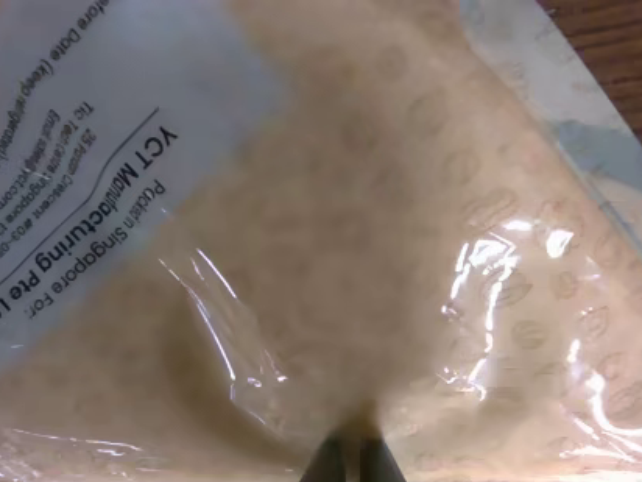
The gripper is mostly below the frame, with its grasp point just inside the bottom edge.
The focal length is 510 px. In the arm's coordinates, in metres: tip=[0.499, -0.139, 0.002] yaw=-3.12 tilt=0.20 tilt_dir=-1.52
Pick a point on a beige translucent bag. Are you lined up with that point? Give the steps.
Beige translucent bag: at (334, 242)
Going straight down, the gripper lands at: (354, 446)
Gap right in the picture ≈ -0.004 m
Gap up in the picture ≈ 0.041 m
Picture right, in the arm's axes = (cos(yaw), sin(yaw)) = (cos(-3.12), sin(-3.12)) = (-1.000, -0.022)
Picture up, in the arm's axes = (-sin(yaw), cos(yaw)) = (0.022, -1.000)
Move = gap right × picture right + gap up × picture up = -0.004 × (-1.000, -0.022) + 0.041 × (0.022, -1.000) = (0.005, -0.041) m
Target = tip + move = (0.499, -0.139) + (0.005, -0.041) = (0.504, -0.180) m
Distance to move = √(0.005² + (-0.041)²) = 0.041 m
Lined up (within 0.02 m)? 0.041 ≥ 0.02, so no
